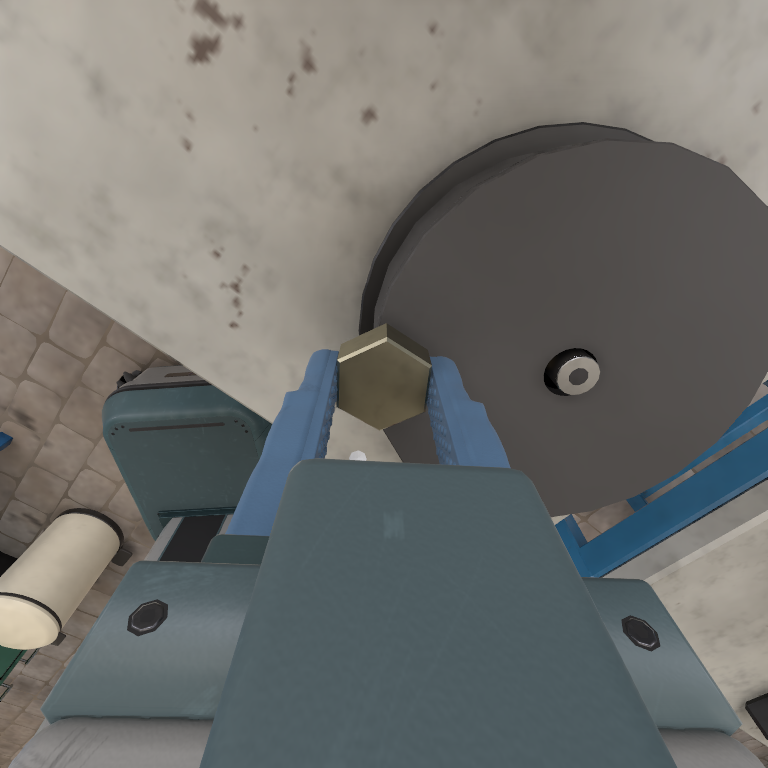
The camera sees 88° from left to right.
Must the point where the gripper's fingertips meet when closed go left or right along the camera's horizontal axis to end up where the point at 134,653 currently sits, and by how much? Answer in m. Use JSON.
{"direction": "left", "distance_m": 0.030}

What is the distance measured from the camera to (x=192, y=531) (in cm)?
106.2

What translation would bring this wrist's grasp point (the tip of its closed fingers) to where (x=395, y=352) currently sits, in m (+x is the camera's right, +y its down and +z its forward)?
(0.005, -0.006, -0.020)

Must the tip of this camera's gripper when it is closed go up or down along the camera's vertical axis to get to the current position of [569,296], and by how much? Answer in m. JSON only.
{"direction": "up", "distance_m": 0.036}

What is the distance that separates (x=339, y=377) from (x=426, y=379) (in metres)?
0.034

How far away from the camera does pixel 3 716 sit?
85.44 inches

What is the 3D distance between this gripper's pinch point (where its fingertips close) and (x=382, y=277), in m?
0.089

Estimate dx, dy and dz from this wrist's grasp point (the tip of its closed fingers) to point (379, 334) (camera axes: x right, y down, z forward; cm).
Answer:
(-0.1, -1.4, -1.6)

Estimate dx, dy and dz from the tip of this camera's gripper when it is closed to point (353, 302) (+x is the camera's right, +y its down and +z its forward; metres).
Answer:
(-0.019, -0.046, 0.081)

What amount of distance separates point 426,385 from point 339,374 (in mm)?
34

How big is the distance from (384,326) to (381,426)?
4.1 cm

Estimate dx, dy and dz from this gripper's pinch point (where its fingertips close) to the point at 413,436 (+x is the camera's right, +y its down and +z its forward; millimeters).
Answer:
(17, 35, 57)

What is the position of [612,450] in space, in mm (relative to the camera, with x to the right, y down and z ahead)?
(133, 39, 230)

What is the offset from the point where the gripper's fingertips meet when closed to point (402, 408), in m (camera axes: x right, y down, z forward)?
(0.008, 0.015, -0.009)

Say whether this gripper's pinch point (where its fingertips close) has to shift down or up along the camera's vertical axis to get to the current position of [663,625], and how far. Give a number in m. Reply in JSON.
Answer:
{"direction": "down", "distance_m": 0.040}

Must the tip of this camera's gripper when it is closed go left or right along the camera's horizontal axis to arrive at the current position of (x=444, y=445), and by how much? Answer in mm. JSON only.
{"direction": "right", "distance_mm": 19}

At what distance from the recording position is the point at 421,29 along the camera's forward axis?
0.188 metres

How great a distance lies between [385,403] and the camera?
0.520ft

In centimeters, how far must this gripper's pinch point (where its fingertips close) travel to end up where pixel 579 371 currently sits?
10.4

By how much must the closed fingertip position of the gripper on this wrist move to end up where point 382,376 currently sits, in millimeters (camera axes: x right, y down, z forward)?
(0, 3, -16)
